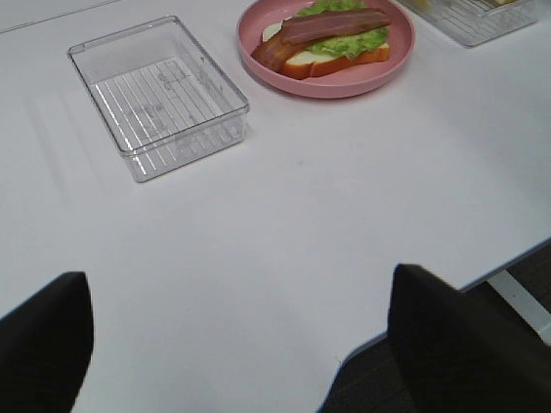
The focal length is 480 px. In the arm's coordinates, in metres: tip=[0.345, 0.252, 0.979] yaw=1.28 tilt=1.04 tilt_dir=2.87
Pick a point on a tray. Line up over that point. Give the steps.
Tray: at (171, 108)
Going straight down, the gripper lands: below the picture
Error right in the picture ~ -0.075 m
Error up in the picture ~ 0.345 m
Picture right, in the arm's axes = (cos(yaw), sin(yaw)) = (cos(1.28), sin(1.28)) = (0.287, 0.958)
Picture up, in the arm's axes = (-sin(yaw), cos(yaw)) = (-0.958, 0.287)
Move = error right * picture right + error up * picture up = -0.075 * (0.287, 0.958) + 0.345 * (-0.958, 0.287) = (-0.352, 0.027) m
Goal = tip + move = (0.345, 0.252) + (-0.352, 0.027) = (-0.007, 0.279) m
Length of the move = sqrt((-0.352)**2 + 0.027**2) = 0.353 m
Lined up before moving (within 0.02 m)? 0.353 >= 0.02, so no
